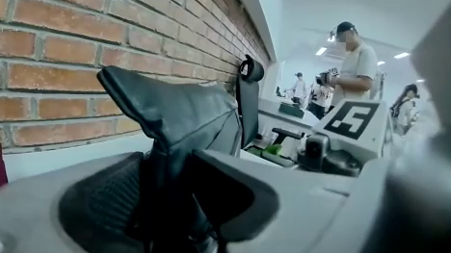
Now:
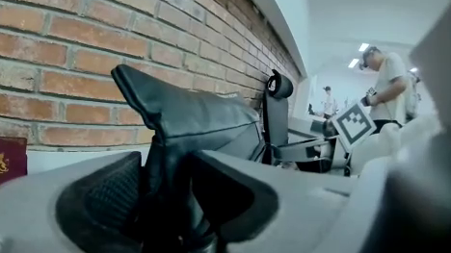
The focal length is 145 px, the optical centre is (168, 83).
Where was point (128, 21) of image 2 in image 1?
[104, 3]
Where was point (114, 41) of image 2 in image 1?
[88, 26]
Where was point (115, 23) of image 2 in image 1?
[89, 5]
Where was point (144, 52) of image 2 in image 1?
[121, 37]
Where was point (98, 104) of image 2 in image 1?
[74, 96]
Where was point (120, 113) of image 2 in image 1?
[98, 104]
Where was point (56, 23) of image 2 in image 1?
[21, 7]
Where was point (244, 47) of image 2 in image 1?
[220, 32]
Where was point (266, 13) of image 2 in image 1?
[243, 0]
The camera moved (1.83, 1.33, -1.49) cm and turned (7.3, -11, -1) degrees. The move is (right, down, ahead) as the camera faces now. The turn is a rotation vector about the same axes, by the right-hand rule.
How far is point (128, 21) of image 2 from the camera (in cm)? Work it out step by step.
In image 1: (104, 3)
Lens distortion: too large to triangulate
Estimated depth ≈ 33.4 cm
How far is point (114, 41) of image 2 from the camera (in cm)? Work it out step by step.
In image 1: (88, 26)
Lens distortion: too large to triangulate
Estimated depth ≈ 32.1 cm
